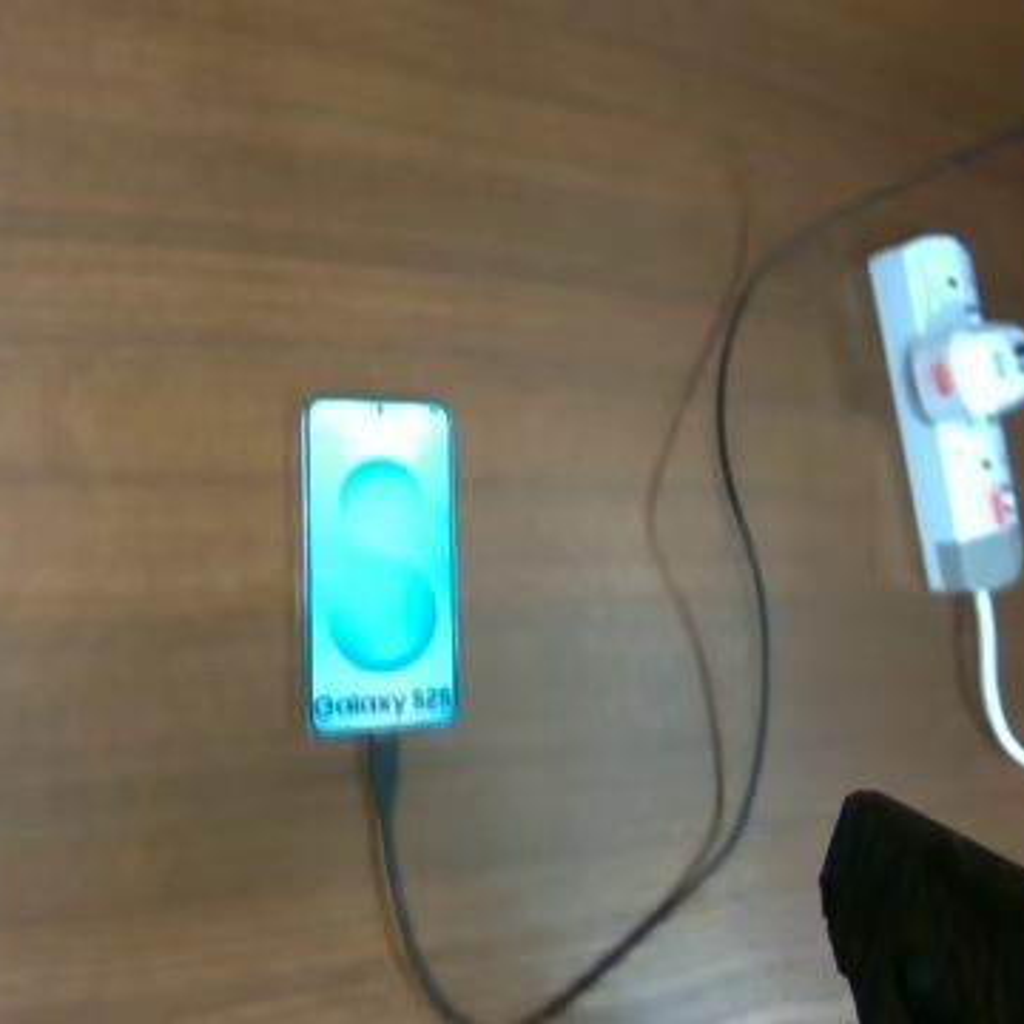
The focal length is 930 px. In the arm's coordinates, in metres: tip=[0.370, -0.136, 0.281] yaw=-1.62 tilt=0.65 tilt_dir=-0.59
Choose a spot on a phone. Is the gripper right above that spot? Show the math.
Phone: at (379, 544)
Where the gripper would land: (115, 654)
Error right in the image ≈ 0.111 m
Error up in the image ≈ 0.048 m
Image right, in the arm's axes = (cos(yaw), sin(yaw)) = (cos(-1.62), sin(-1.62)) = (-0.049, -0.999)
Image up, in the arm's axes = (-sin(yaw), cos(yaw)) = (0.999, -0.049)
Move = error right · image right + error up · image up = 0.111 · (-0.049, -0.999) + 0.048 · (0.999, -0.049) = (0.043, -0.113) m
New position = tip + move = (0.370, -0.136) + (0.043, -0.113) = (0.413, -0.249) m
Length of the move = √(0.043² + (-0.113)²) = 0.121 m
Lined up (within 0.02 m)? 0.121 ≥ 0.02, so no
